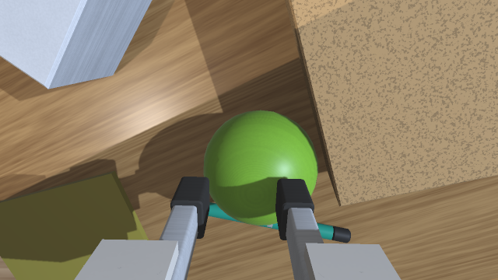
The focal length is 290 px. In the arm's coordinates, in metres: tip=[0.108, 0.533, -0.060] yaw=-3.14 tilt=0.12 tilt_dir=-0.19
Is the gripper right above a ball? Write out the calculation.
Ball: at (257, 164)
Going straight down, the gripper lands at: (243, 189)
Gap right in the image ≈ 0.004 m
Gap up in the image ≈ 0.009 m
Image right, in the arm's axes = (cos(yaw), sin(yaw)) = (cos(-3.14), sin(-3.14)) = (-1.000, -0.002)
Image up, in the arm's axes = (-sin(yaw), cos(yaw)) = (0.002, -1.000)
Move = gap right * image right + gap up * image up = 0.004 * (-1.000, -0.002) + 0.009 * (0.002, -1.000) = (-0.004, -0.009) m
Goal = tip + move = (0.108, 0.533) + (-0.004, -0.009) = (0.104, 0.524) m
Length of the move = sqrt((-0.004)^2 + (-0.009)^2) = 0.010 m
Lined up (within 0.02 m)? 0.010 < 0.02, so yes
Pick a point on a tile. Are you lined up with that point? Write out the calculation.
Tile: at (65, 226)
Going straight down, the gripper lands at: (243, 189)
Gap right in the image ≈ -0.120 m
Gap up in the image ≈ -0.064 m
Image right, in the arm's axes = (cos(yaw), sin(yaw)) = (cos(-3.14), sin(-3.14)) = (-1.000, -0.002)
Image up, in the arm's axes = (-sin(yaw), cos(yaw)) = (0.002, -1.000)
Move = gap right * image right + gap up * image up = -0.120 * (-1.000, -0.002) + (-0.064) * (0.002, -1.000) = (0.120, 0.064) m
Goal = tip + move = (0.108, 0.533) + (0.120, 0.064) = (0.228, 0.597) m
Length of the move = sqrt(0.120^2 + 0.064^2) = 0.136 m
Lined up (within 0.02 m)? 0.136 >= 0.02, so no
